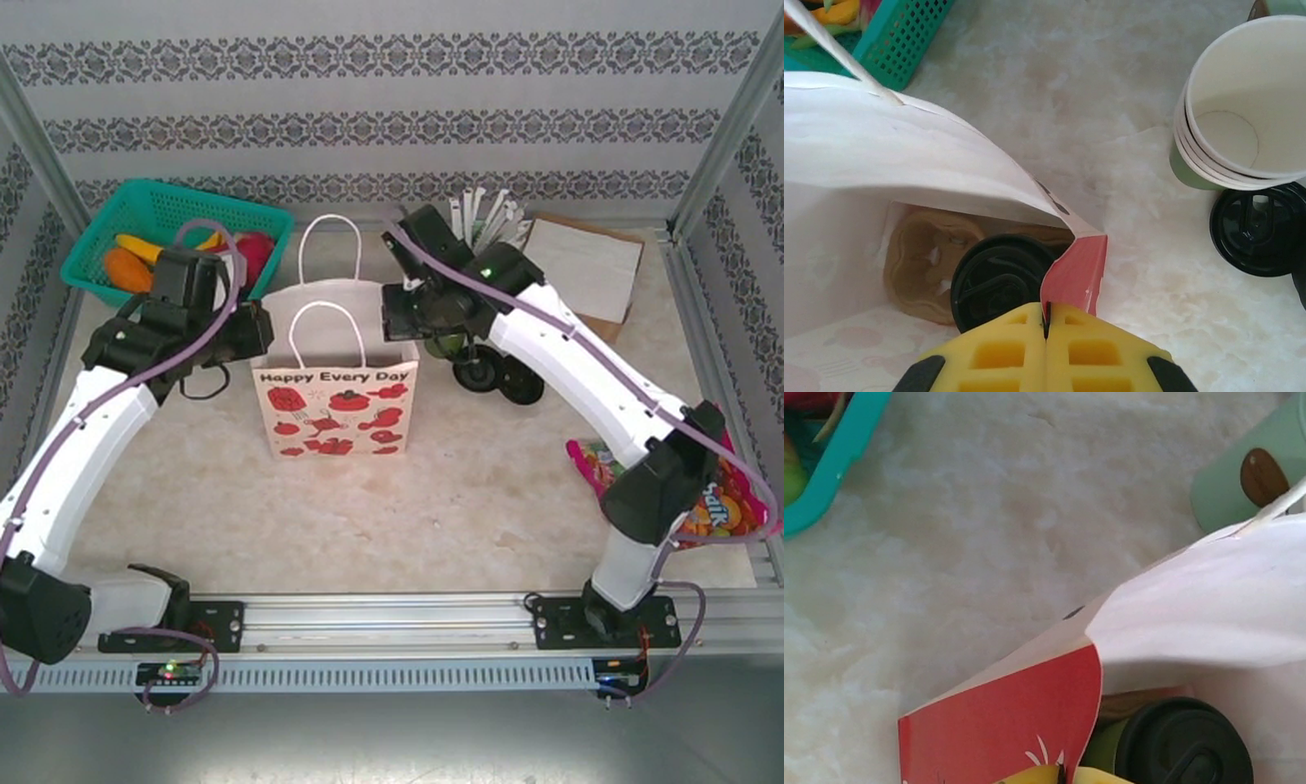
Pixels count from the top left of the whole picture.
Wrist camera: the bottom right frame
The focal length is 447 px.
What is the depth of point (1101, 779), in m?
0.08
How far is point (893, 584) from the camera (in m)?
0.33
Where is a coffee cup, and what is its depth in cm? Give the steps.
Pixel: (1184, 751)
Endpoints: (1110, 722), (1252, 774)
Size in the image = √((1252 - 1110)² + (774 - 722)²) = 151 px
True size ≈ 8.5 cm
Distance = focal length × true size / size in the image = 447 × 8.5 / 151 = 25.2 cm
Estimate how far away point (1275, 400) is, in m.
0.56
